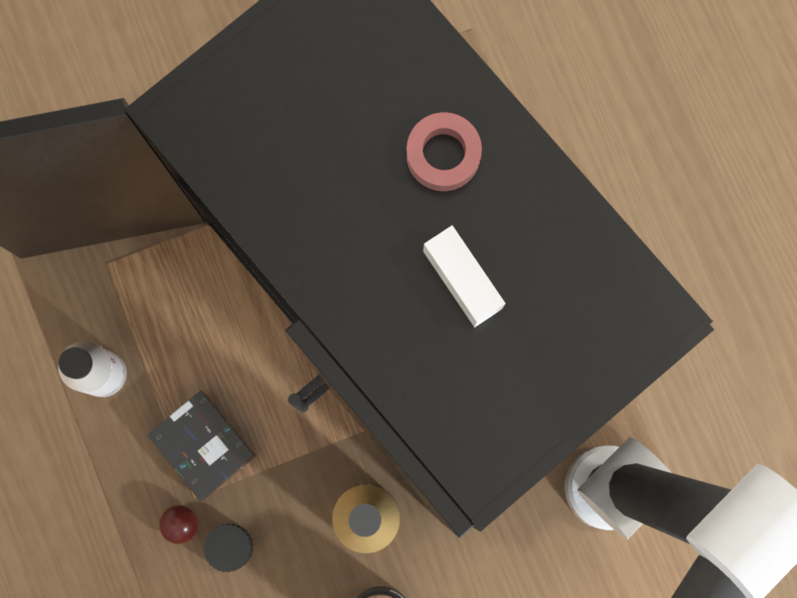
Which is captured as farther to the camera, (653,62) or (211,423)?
(653,62)

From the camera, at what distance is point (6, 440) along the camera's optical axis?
7.169 feet

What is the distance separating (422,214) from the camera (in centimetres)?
104.4

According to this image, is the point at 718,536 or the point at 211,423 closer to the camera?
the point at 718,536

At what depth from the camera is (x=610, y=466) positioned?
1.302 m

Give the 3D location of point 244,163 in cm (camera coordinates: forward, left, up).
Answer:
(104.9, 11.6, 10.1)

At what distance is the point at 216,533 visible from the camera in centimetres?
142.6

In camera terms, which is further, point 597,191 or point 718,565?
point 597,191

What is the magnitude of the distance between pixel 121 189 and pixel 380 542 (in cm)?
40.8

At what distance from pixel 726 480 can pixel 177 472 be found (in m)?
1.059

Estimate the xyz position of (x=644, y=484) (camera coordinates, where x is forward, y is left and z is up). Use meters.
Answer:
(1.181, -0.208, -0.157)

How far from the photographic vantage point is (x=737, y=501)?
3.114 ft

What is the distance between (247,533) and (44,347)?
87.8 centimetres

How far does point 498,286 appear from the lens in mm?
1037

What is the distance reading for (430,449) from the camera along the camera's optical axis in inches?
40.22

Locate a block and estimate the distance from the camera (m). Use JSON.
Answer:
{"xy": [463, 276], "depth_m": 1.004}

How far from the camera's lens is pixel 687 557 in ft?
4.760

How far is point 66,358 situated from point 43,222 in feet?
0.435
